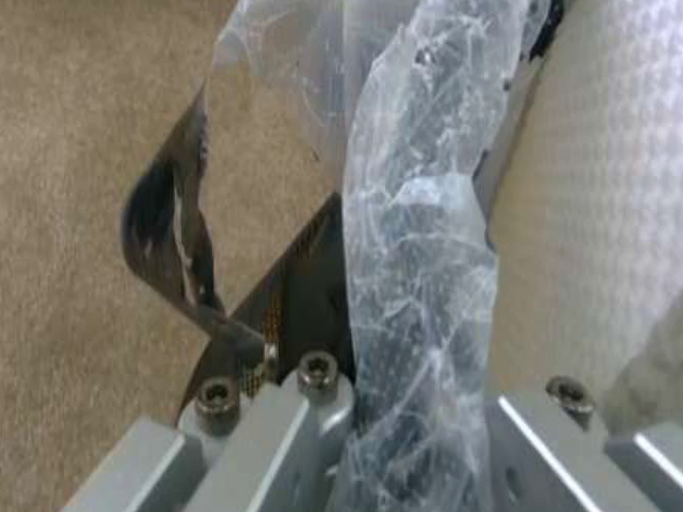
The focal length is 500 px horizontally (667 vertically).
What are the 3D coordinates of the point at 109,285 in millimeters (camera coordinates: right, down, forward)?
(-223, 22, 470)

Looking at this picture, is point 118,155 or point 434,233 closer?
point 434,233

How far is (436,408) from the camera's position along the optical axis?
0.342 feet

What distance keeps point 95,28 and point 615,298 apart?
636mm

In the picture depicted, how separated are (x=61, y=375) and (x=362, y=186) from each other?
1.332 feet

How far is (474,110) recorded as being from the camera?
11.4 centimetres

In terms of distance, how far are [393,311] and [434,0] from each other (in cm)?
5.5

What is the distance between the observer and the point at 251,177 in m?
0.574

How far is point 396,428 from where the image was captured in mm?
106

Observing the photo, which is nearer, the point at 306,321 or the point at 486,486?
the point at 486,486

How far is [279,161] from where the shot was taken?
596 millimetres

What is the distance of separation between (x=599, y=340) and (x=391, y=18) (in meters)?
0.083

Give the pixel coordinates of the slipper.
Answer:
(641, 148)

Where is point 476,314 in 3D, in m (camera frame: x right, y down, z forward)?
(0.028, 0.009, 0.107)

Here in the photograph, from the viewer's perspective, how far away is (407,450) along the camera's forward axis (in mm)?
104

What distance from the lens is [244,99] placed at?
2.030 feet

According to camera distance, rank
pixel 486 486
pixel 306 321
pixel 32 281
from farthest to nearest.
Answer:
pixel 32 281 → pixel 306 321 → pixel 486 486

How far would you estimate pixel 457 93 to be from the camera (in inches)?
4.48
